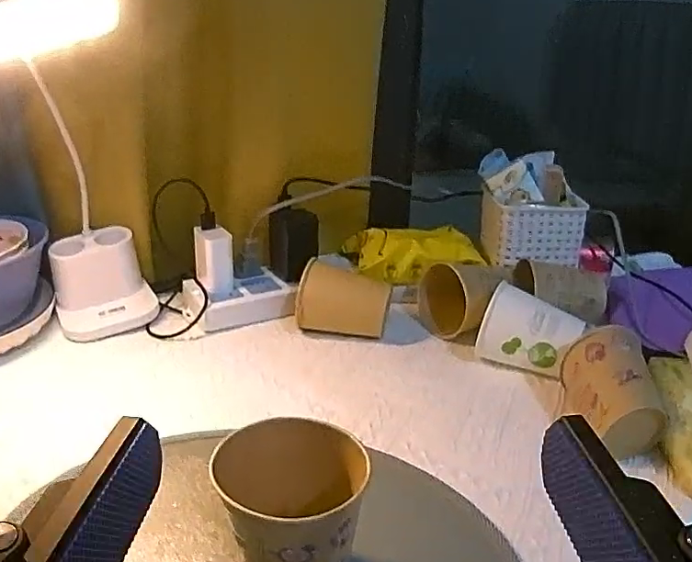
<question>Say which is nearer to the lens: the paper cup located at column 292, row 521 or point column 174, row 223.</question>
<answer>the paper cup located at column 292, row 521</answer>
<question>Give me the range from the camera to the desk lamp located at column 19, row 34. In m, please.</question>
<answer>0.330 m</answer>
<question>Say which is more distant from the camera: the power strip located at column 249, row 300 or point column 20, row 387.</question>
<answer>the power strip located at column 249, row 300</answer>
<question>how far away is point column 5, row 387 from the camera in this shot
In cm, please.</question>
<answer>41.0 cm</answer>
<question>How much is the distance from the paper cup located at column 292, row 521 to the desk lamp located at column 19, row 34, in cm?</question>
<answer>36.5 cm</answer>
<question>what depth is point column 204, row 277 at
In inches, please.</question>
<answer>21.0 in</answer>
